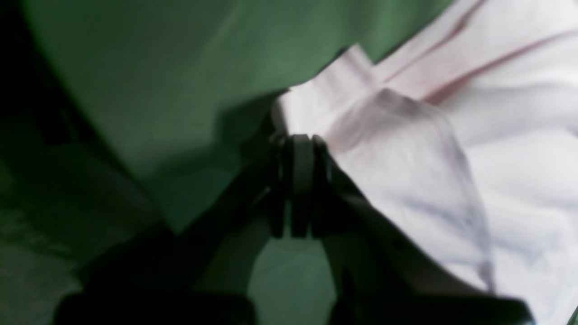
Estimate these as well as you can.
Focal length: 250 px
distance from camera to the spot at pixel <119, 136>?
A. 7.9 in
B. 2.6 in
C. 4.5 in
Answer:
C.
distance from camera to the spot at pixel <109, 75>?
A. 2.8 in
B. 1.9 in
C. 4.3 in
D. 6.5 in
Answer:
C.
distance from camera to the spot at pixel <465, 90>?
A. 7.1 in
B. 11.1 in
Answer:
A.
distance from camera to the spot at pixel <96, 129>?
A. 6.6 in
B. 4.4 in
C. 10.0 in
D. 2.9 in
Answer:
B.
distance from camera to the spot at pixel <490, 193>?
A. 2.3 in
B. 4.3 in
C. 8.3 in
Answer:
C.
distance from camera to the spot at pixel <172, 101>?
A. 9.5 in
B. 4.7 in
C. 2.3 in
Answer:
B.
